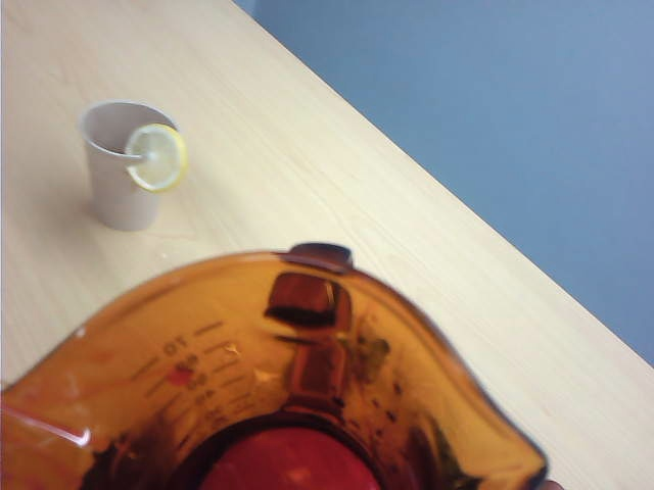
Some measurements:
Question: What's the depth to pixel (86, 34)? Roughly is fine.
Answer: Around 62 cm

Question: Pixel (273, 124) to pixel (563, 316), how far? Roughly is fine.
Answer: Around 44 cm

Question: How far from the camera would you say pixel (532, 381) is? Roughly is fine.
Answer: Around 47 cm

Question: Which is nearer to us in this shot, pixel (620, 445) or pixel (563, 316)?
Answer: Pixel (620, 445)

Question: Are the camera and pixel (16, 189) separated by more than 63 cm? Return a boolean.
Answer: False

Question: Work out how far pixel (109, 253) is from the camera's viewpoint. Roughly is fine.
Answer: Around 40 cm

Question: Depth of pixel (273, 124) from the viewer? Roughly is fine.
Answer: Around 62 cm

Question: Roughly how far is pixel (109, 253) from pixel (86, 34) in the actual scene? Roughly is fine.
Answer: Around 38 cm

